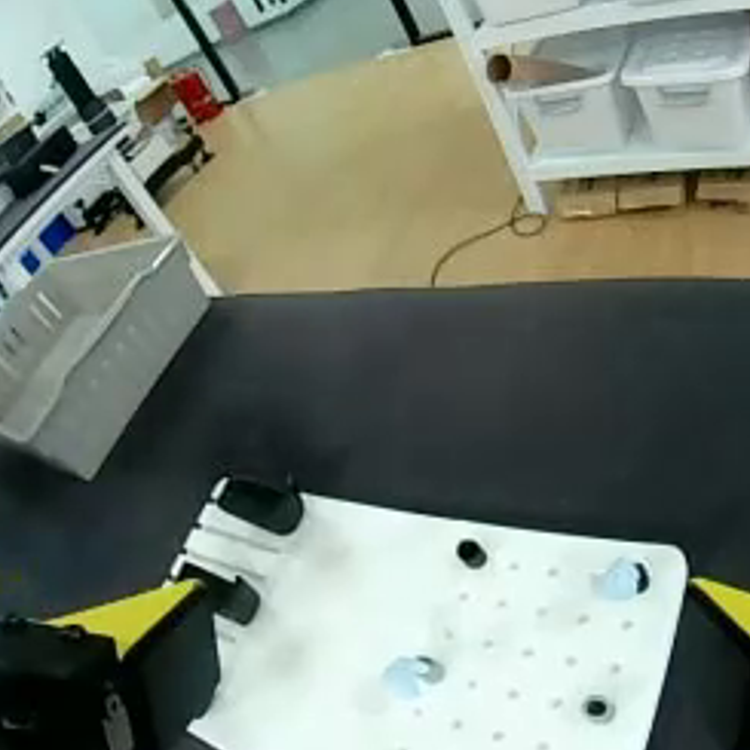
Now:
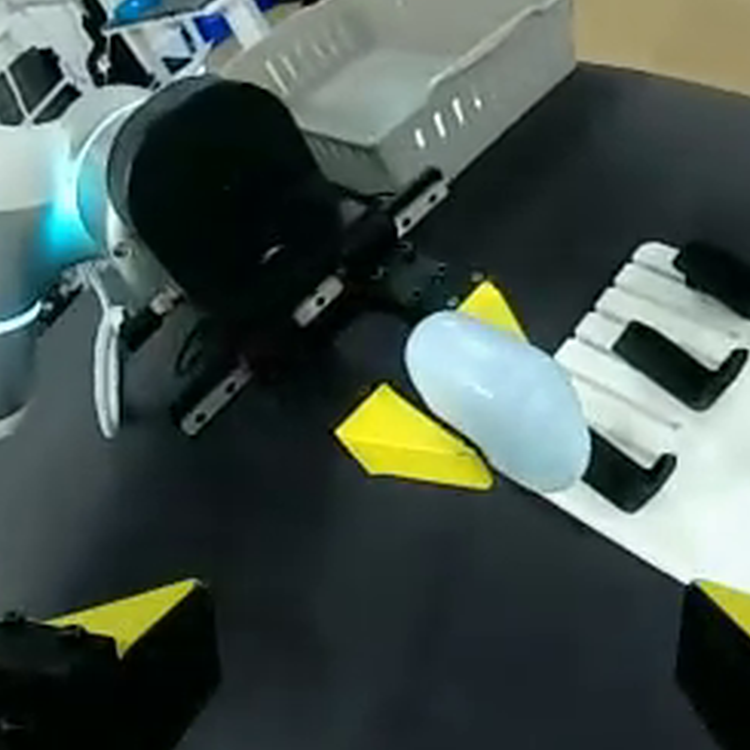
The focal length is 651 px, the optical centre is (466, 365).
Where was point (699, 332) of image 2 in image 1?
[250, 554]
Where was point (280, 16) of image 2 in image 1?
[76, 248]
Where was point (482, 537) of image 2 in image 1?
hidden
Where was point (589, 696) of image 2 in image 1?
out of view
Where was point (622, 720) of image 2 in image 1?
out of view
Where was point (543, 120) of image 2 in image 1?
[176, 369]
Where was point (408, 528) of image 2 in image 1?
hidden
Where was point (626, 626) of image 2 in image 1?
out of view
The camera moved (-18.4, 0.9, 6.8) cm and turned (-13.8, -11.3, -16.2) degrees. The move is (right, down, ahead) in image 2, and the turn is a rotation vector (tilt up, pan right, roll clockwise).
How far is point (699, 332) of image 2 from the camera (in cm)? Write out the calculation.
Same point in image 1: (250, 554)
Lens distortion: too large to triangulate
Estimated depth ≈ 31.5 cm
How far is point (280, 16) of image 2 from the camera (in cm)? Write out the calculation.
Same point in image 1: (76, 248)
Lens distortion: too large to triangulate
Estimated depth ≈ 335.1 cm
